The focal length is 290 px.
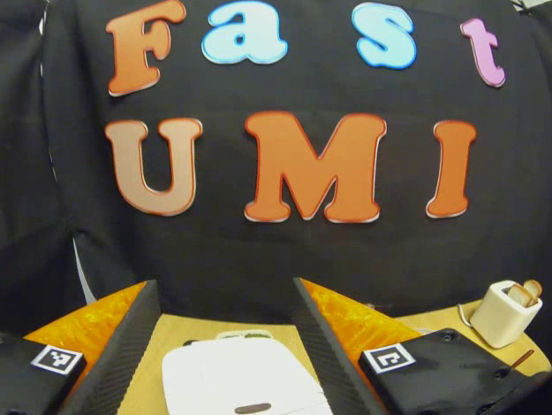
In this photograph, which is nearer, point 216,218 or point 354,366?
point 354,366

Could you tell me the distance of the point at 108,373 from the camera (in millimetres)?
68

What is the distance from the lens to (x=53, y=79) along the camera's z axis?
0.631 metres

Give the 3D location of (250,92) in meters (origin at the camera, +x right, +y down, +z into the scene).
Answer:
(-0.055, -0.322, 0.645)

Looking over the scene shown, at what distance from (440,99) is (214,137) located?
62.4cm

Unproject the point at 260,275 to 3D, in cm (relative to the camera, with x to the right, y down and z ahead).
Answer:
(-3.7, 22.3, 79.3)

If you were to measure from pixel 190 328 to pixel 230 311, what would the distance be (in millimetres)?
141

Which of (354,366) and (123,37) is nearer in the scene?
(354,366)

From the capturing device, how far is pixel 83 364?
2.52 inches

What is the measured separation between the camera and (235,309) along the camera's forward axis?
0.845 metres

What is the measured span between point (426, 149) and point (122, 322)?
751mm

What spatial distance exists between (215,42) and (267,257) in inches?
26.61

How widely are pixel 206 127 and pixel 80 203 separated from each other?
54.4 centimetres

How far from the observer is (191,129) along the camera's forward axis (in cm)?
68.1

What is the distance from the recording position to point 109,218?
0.835 m

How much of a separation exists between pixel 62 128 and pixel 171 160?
43.2cm

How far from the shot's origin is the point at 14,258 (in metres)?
0.511

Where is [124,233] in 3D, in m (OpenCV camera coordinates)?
(-0.495, 0.110, 0.837)

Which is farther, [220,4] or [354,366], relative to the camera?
[220,4]

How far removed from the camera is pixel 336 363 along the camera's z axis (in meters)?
0.088

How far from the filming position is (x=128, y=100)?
2.217 ft
